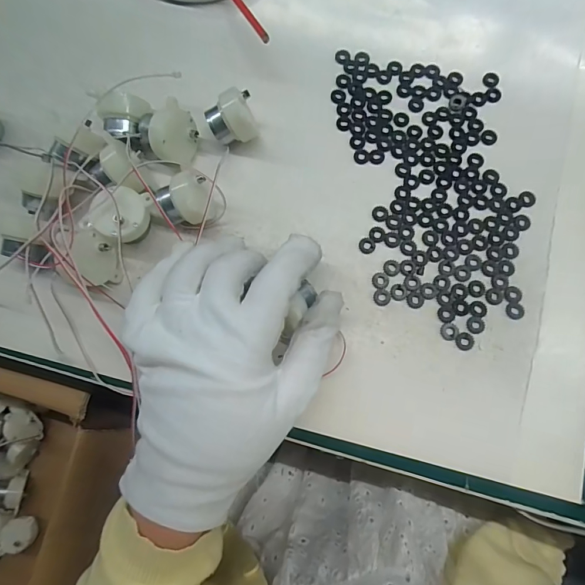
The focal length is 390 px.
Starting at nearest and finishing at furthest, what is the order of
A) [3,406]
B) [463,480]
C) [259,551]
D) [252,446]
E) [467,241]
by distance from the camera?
[252,446]
[463,480]
[467,241]
[259,551]
[3,406]

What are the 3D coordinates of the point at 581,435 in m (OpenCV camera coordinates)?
(0.170, 0.084, 0.228)

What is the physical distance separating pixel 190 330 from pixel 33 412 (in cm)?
35.9

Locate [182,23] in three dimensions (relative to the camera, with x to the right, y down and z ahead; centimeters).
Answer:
(-8.3, -20.3, 29.3)

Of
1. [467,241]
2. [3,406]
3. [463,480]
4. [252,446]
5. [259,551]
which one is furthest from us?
[3,406]

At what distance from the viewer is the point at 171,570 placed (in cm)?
21.2

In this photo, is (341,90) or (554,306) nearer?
(554,306)

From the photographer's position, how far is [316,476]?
0.36 m

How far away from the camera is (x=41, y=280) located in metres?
0.22

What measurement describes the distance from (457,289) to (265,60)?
0.689ft

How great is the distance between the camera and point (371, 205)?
25.6cm

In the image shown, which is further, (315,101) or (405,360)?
(315,101)

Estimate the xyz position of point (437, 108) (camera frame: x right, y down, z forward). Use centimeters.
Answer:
(10.0, -12.7, 26.9)

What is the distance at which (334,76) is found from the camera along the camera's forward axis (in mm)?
275

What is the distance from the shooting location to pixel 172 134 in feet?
0.79

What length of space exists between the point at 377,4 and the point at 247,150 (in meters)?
0.15

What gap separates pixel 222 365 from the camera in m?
0.19

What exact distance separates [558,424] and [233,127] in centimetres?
26.6

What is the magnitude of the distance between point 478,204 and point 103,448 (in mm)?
327

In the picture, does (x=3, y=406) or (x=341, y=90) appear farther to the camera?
(x=3, y=406)

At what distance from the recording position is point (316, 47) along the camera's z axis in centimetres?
28.1

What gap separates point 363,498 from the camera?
0.984 feet

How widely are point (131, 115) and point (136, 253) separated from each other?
0.09 meters
